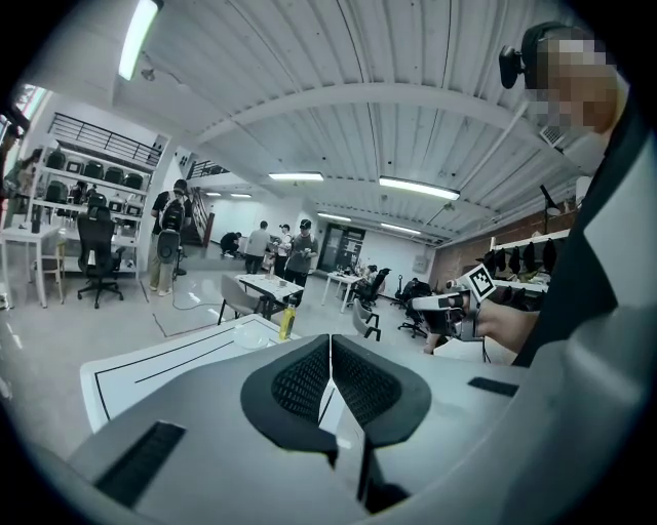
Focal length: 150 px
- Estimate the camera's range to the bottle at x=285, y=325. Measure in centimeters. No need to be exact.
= 68
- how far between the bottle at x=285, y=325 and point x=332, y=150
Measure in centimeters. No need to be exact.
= 292
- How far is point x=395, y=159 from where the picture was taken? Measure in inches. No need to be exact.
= 88
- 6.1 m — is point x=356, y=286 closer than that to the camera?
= yes
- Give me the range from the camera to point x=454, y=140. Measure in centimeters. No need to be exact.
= 138
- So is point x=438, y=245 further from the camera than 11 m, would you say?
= no
